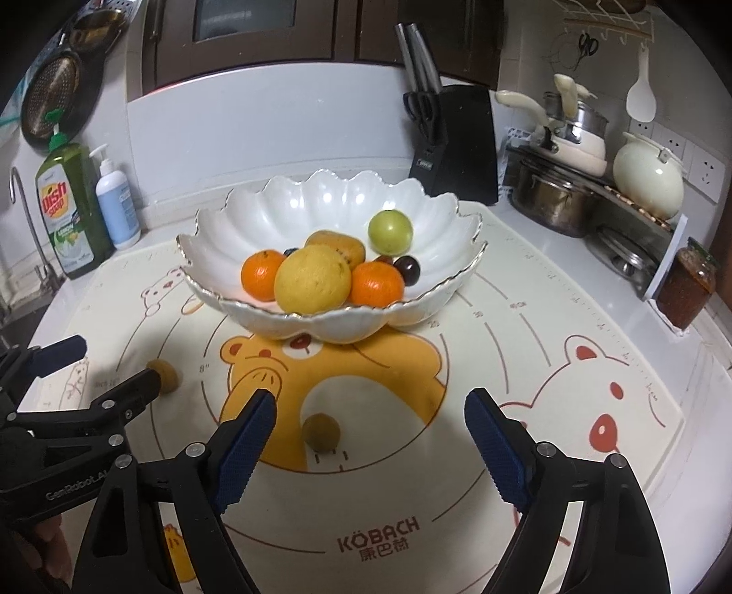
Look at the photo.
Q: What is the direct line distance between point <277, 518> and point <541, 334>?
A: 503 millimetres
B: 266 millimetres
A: B
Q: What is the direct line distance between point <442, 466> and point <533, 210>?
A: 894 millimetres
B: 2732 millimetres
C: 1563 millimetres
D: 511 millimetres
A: D
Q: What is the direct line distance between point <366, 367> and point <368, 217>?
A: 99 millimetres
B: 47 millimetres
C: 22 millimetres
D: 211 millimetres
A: D
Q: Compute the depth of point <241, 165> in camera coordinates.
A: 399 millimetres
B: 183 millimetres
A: A
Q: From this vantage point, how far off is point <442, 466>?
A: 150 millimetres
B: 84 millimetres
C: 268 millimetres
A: A
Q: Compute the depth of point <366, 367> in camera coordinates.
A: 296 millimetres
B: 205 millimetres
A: B
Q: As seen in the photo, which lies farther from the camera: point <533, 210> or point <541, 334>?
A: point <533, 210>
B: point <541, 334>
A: A
